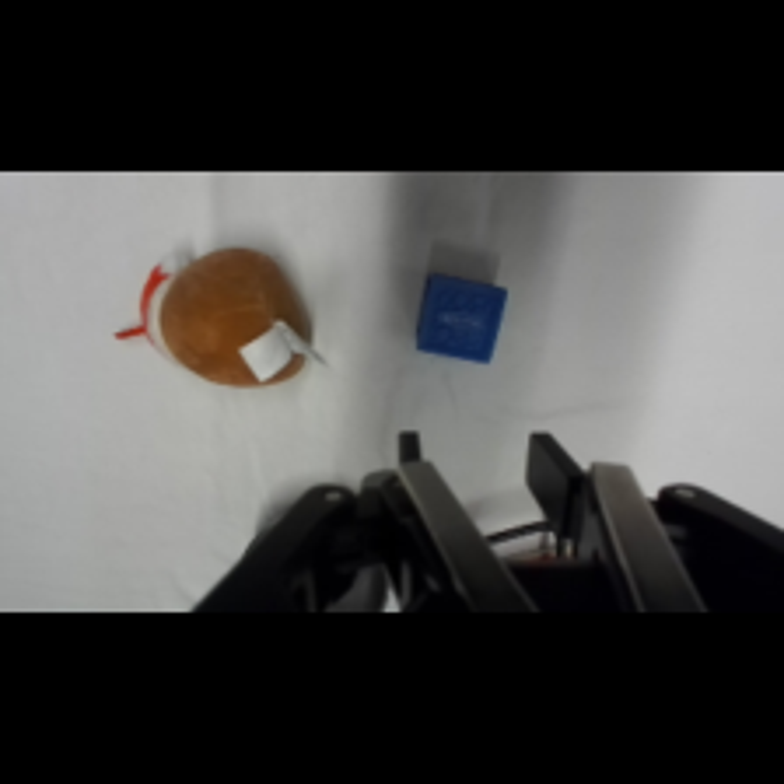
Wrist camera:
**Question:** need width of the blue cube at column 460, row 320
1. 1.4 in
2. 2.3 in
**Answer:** 2.

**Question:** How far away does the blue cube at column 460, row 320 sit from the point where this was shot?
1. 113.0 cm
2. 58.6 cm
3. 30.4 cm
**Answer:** 3.

